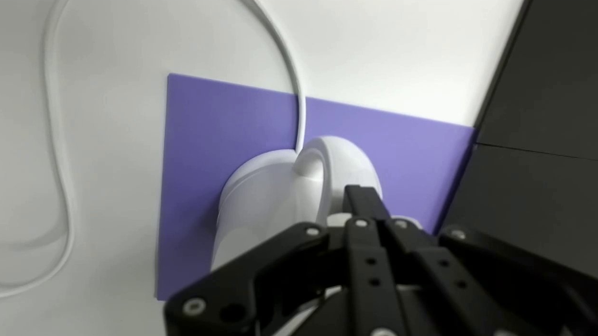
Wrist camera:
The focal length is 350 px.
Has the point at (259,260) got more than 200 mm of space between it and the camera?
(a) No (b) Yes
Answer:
a
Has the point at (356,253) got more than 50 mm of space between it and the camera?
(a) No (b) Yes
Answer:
b
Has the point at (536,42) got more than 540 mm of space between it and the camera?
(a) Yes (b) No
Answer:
b
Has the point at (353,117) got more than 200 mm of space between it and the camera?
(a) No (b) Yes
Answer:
b
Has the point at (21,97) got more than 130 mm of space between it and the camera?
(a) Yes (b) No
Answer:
a
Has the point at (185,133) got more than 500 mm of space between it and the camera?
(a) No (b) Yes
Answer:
a
